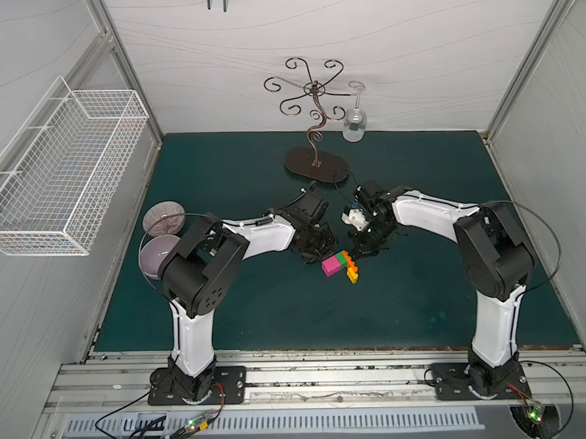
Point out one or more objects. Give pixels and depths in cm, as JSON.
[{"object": "bronze scroll glass stand", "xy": [308, 162], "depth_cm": 112.9}]
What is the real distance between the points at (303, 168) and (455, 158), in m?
0.522
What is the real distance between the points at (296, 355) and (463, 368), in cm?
37.0
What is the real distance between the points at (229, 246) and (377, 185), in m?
0.426
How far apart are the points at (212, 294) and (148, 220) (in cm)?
57.6
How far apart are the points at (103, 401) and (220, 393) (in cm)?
24.5
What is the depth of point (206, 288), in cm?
49.2
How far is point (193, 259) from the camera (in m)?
0.525
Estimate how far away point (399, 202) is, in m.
0.700
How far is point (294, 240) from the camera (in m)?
0.713
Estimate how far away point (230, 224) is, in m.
0.562
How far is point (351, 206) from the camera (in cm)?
92.8
